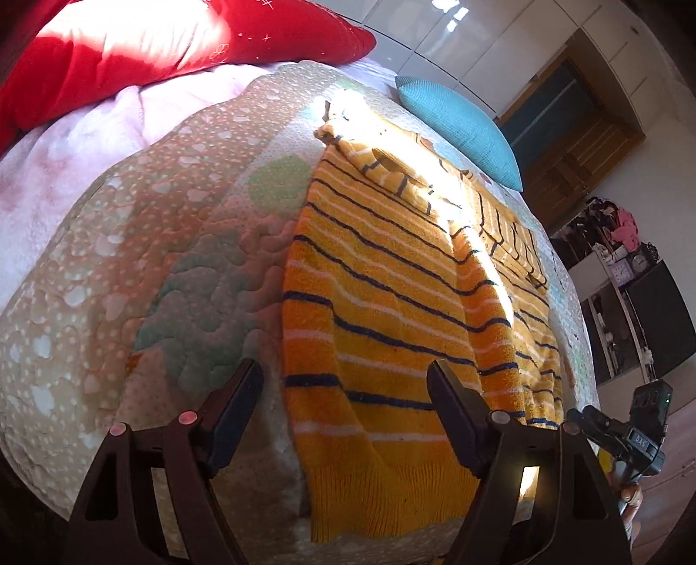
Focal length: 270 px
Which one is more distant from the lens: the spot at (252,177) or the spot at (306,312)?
The spot at (252,177) is the farther one.

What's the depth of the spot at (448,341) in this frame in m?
0.188m or so.

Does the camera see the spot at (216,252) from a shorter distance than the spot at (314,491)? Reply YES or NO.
NO

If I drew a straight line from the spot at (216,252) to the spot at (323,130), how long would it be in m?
I'd say 0.199m.

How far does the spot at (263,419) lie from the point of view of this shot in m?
0.105m.

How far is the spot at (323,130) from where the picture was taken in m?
Somewhere near 0.254m.

